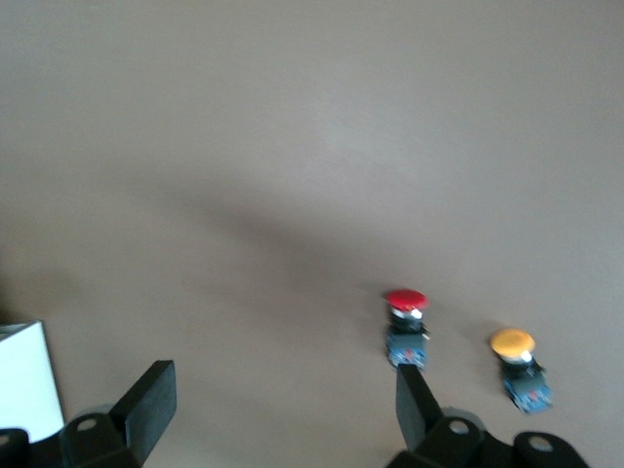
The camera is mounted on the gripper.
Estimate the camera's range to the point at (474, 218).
Approximately 0.382 m.
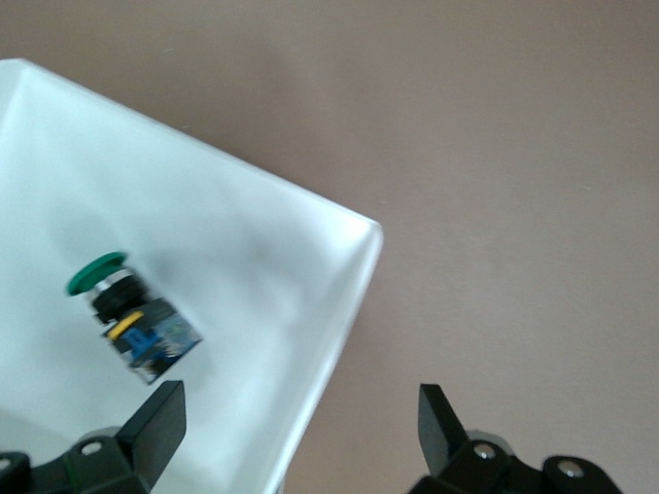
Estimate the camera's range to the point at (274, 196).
Approximately 0.266 m.
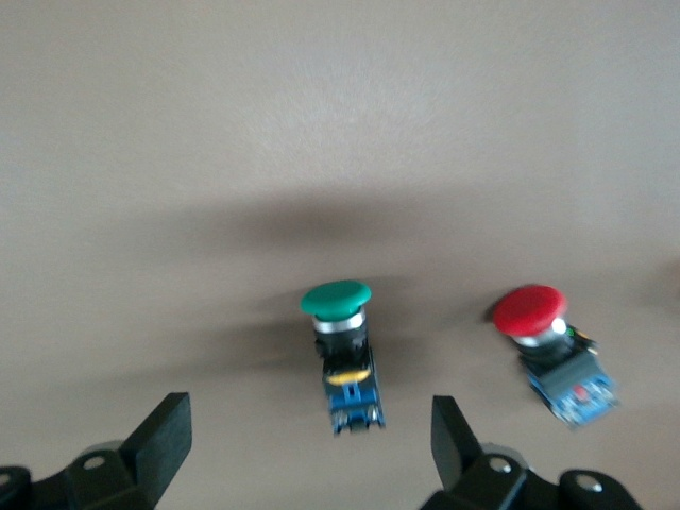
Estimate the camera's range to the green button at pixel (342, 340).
Approximately 0.220 m.
